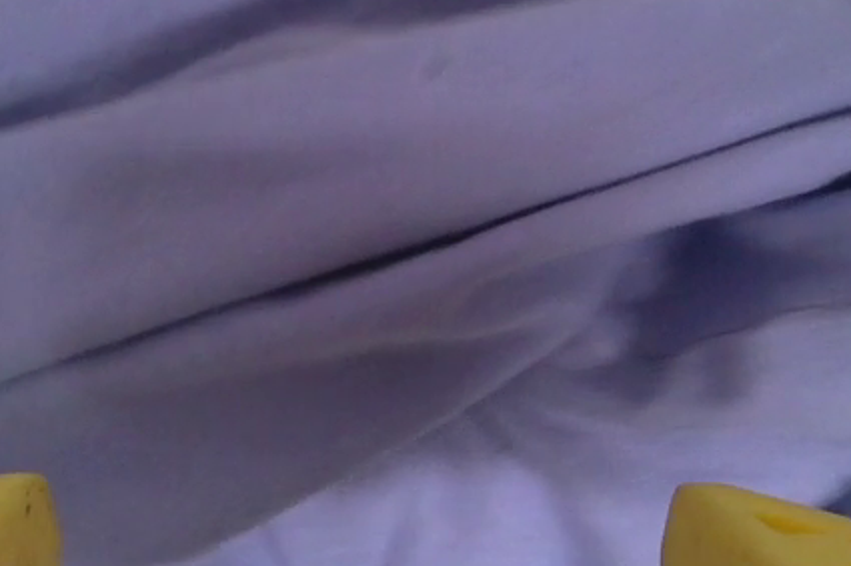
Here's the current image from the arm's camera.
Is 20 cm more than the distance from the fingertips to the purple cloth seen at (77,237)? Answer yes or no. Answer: Yes
